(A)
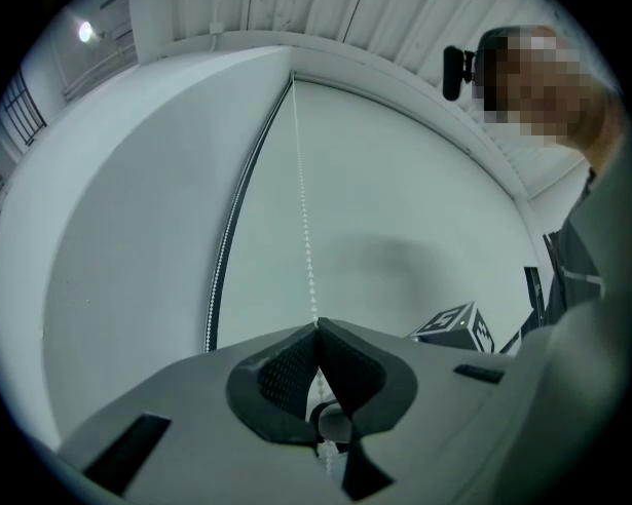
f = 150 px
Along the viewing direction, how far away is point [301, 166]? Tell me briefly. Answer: Maybe 0.34 metres.
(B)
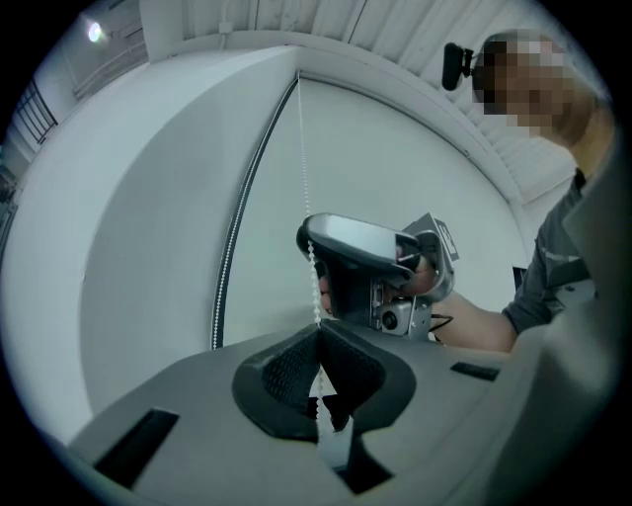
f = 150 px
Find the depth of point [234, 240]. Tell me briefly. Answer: Depth: 0.26 metres.
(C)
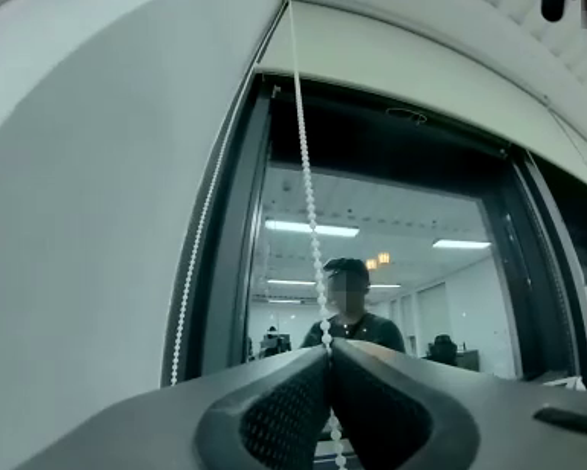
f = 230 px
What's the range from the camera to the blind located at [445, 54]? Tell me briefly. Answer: I'd say 0.70 metres.
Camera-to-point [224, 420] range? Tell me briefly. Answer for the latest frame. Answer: It's 0.05 metres away.
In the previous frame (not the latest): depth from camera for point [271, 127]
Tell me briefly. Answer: 0.38 metres from the camera.
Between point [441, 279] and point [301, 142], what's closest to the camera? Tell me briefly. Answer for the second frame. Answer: It's point [441, 279].
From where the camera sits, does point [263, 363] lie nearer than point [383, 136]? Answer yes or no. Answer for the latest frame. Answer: Yes.
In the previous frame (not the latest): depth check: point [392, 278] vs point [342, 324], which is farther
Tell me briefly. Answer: Point [392, 278], I'd say.
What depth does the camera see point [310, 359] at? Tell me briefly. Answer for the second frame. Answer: Roughly 0.09 metres.
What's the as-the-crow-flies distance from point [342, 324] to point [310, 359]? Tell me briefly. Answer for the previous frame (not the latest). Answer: I get 0.03 metres.
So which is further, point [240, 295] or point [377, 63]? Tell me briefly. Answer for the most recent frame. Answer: point [377, 63]
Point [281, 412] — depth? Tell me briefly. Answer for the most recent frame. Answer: The camera is 0.07 metres from point [281, 412].
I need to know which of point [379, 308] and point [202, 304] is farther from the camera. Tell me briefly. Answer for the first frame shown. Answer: Point [379, 308], it's more distant.
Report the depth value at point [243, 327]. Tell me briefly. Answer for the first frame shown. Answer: Depth: 0.20 metres.
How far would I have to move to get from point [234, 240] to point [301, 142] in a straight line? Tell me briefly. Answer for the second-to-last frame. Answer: Just about 0.34 metres.
